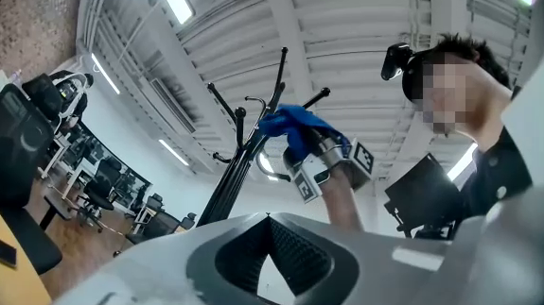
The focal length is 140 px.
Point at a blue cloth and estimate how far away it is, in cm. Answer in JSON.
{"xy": [291, 119], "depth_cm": 28.9}
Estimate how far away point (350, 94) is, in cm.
168.1
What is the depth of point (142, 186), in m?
3.855
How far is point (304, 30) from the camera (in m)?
1.299
